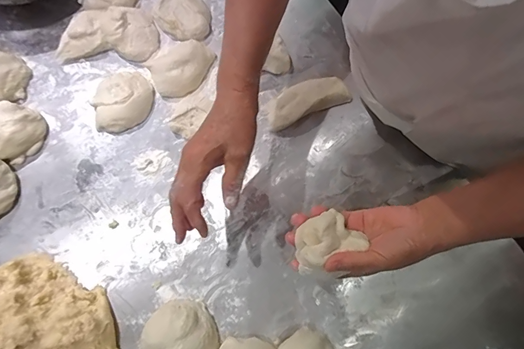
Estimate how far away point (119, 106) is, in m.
0.58
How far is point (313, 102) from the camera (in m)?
0.58
